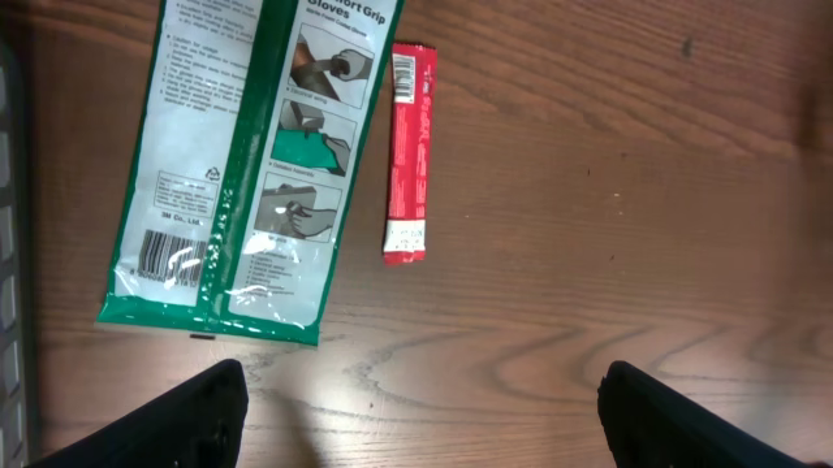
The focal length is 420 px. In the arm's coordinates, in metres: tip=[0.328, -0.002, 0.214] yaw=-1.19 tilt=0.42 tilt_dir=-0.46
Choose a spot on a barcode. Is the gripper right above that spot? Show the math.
Barcode: at (172, 255)
Where the gripper would land: (322, 231)
Gap right in the picture ≈ -0.094 m
Gap up in the picture ≈ -0.011 m
Picture right, in the arm's axes = (cos(yaw), sin(yaw)) = (cos(-1.19), sin(-1.19)) = (0.372, -0.928)
Picture up, in the arm's axes = (-sin(yaw), cos(yaw)) = (0.928, 0.372)
Move = gap right * picture right + gap up * picture up = -0.094 * (0.372, -0.928) + (-0.011) * (0.928, 0.372) = (-0.045, 0.083) m
Target = tip + move = (0.328, -0.002) + (-0.045, 0.083) = (0.283, 0.081) m
Length of the move = sqrt((-0.045)^2 + 0.083^2) = 0.094 m
Lined up (within 0.02 m)? 0.094 >= 0.02, so no
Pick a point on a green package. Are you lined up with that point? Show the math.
Green package: at (267, 65)
Where the gripper would land: (322, 231)
Gap right in the picture ≈ -0.030 m
Gap up in the picture ≈ 0.106 m
Picture right, in the arm's axes = (cos(yaw), sin(yaw)) = (cos(-1.19), sin(-1.19)) = (0.372, -0.928)
Picture up, in the arm's axes = (-sin(yaw), cos(yaw)) = (0.928, 0.372)
Move = gap right * picture right + gap up * picture up = -0.030 * (0.372, -0.928) + 0.106 * (0.928, 0.372) = (0.087, 0.067) m
Target = tip + move = (0.328, -0.002) + (0.087, 0.067) = (0.415, 0.065) m
Length of the move = sqrt(0.087^2 + 0.067^2) = 0.110 m
Lined up (within 0.02 m)? 0.110 >= 0.02, so no
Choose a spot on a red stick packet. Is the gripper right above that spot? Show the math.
Red stick packet: at (414, 57)
Where the gripper would land: (322, 231)
Gap right in the picture ≈ 0.067 m
Gap up in the picture ≈ 0.119 m
Picture right, in the arm's axes = (cos(yaw), sin(yaw)) = (cos(-1.19), sin(-1.19)) = (0.372, -0.928)
Picture up, in the arm's axes = (-sin(yaw), cos(yaw)) = (0.928, 0.372)
Move = gap right * picture right + gap up * picture up = 0.067 * (0.372, -0.928) + 0.119 * (0.928, 0.372) = (0.135, -0.018) m
Target = tip + move = (0.328, -0.002) + (0.135, -0.018) = (0.463, -0.020) m
Length of the move = sqrt(0.135^2 + (-0.018)^2) = 0.136 m
Lined up (within 0.02 m)? 0.136 >= 0.02, so no
